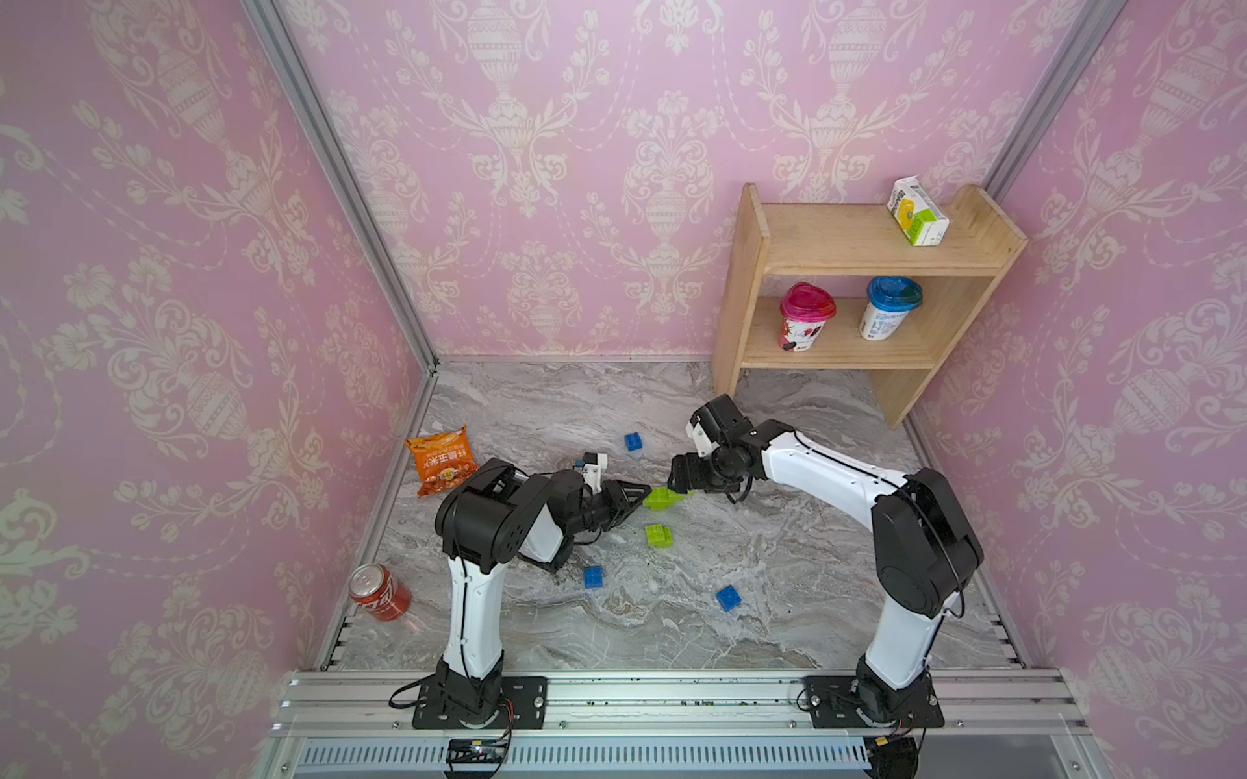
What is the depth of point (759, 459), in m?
0.661
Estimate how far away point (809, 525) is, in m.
0.946
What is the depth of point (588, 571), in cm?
88.0
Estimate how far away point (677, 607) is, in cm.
84.8
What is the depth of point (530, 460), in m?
1.042
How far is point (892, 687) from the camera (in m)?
0.633
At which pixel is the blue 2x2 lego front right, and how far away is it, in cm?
(728, 598), 83.8 cm
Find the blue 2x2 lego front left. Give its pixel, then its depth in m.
(595, 578), 0.862 m
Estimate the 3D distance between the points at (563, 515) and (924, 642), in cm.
52.3
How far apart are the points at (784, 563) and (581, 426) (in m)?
0.511
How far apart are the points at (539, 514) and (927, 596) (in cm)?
44.0
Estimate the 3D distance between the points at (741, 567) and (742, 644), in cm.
13.1
